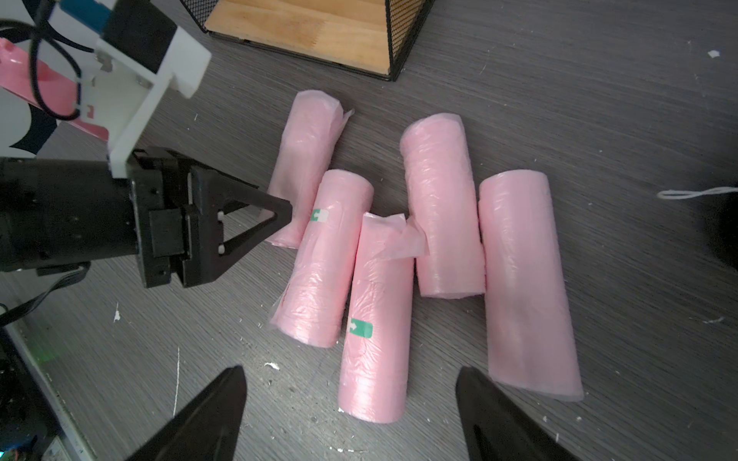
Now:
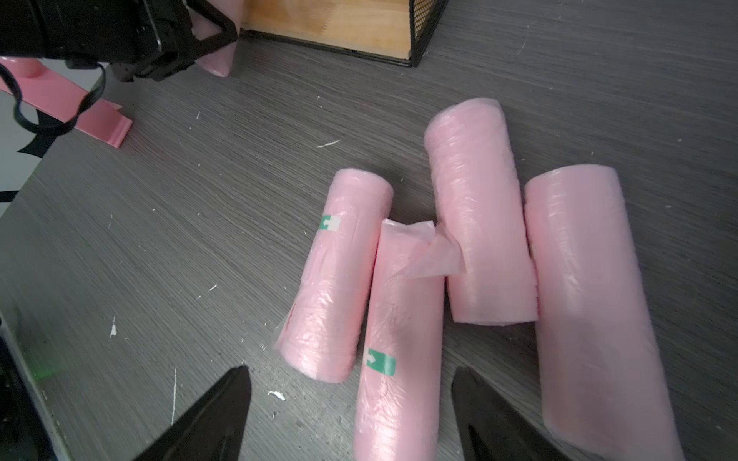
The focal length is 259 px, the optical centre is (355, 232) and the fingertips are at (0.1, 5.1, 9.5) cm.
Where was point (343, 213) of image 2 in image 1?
[331, 207]
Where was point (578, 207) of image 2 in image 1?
[516, 203]
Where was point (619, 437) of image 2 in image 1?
[538, 376]
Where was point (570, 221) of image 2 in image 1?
[510, 214]
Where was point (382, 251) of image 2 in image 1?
[363, 239]
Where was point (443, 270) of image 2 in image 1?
[412, 253]
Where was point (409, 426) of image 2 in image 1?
[383, 377]
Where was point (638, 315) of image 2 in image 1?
[557, 287]
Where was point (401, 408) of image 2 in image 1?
[377, 363]
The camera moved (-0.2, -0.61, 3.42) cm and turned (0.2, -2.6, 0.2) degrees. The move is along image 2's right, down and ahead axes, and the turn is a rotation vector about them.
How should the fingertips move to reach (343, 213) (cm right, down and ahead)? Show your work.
Same point in image 1: (331, 207)
Lens distortion: small
With the camera's turn undone = (331, 207) rotated by (-0.2, 2.6, -0.2) degrees = (343, 208)
Shift in y = 208 - 213 = -5 px, too small to triangulate
Depth by eye ≈ 17.9 cm
Right of the camera = (x - centre x) * depth / focal length = (343 - 355) * 17.9 / 259 = -0.8 cm
Down from the camera = (y - centre y) * depth / focal length = (213 - 232) * 17.9 / 259 = -1.3 cm
From the fingertips = (right, down, depth) - fingertips = (-0.8, -1.3, 17.9) - (0.1, 5.1, 9.5) = (-0.9, -6.4, 8.4) cm
Would the fingertips close on that exact spot? no
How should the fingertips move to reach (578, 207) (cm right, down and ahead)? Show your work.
Same point in image 1: (516, 203)
Lens distortion: small
With the camera's turn undone = (516, 203) rotated by (-0.2, 2.6, -0.2) degrees = (533, 202)
Shift in x = 533 - 578 = -45 px
Pixels from centre = 533 - 355 = 178 px
Depth = (focal length * move right - pixels from centre * move ahead) / shift = (259 * (-0.2) - 178 * 3.42) / (-45) = (-51.8 - 608.76) / (-45) = -660.56 / (-45) = 14.7 cm
Right of the camera = (x - centre x) * depth / focal length = (578 - 355) * 14.7 / 259 = 12.7 cm
Down from the camera = (y - centre y) * depth / focal length = (207 - 232) * 14.7 / 259 = -1.4 cm
From the fingertips = (right, down, depth) - fingertips = (12.7, -1.4, 14.7) - (0.1, 5.1, 9.5) = (12.6, -6.5, 5.2) cm
Would the fingertips close on that exact spot? no
